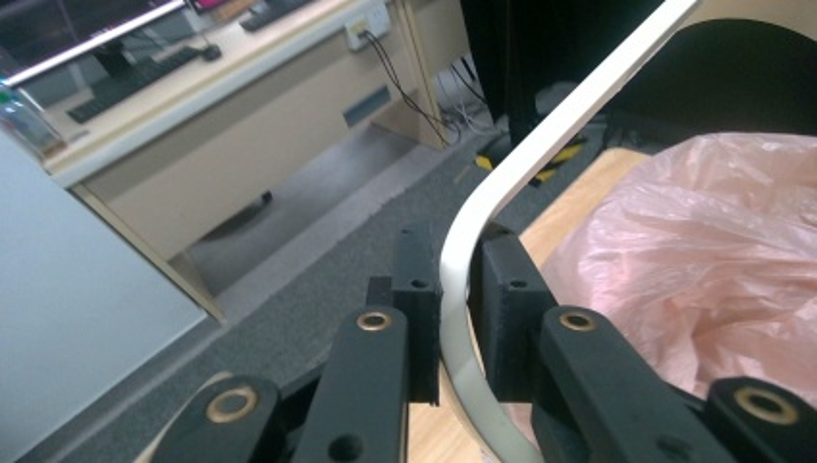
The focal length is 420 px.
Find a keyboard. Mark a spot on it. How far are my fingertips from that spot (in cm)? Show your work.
Where the fingertips would meet: at (449, 255), depth ~ 11.2 cm
Keyboard: at (118, 87), depth ~ 130.0 cm
Forward = object depth - fingertip depth = 130.0 - 11.2 = 118.8 cm
Right of the fingertips ~ -92.3 cm
Down from the fingertips ~ -45.5 cm
Distance = sqrt(forward**2 + right**2 + down**2) = sqrt(118.8**2 + (-92.3)**2 + (-45.5)**2) = 157.2 cm
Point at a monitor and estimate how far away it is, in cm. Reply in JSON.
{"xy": [52, 29], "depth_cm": 121.9}
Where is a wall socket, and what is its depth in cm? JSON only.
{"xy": [372, 22], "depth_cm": 140.0}
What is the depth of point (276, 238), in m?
1.769
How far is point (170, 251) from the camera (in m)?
1.342
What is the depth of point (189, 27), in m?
1.552
